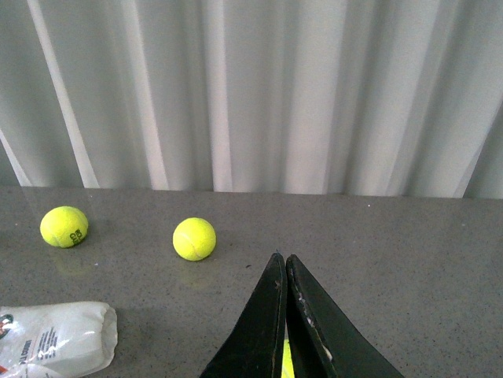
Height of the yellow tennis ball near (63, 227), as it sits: 63 millimetres
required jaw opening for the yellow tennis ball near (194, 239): 67 millimetres
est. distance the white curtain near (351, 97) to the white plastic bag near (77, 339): 594 millimetres
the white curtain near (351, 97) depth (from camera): 622 millimetres
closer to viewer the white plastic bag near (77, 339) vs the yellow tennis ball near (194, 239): The white plastic bag
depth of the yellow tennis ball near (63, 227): 510 millimetres
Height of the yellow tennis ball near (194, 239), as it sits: 63 millimetres
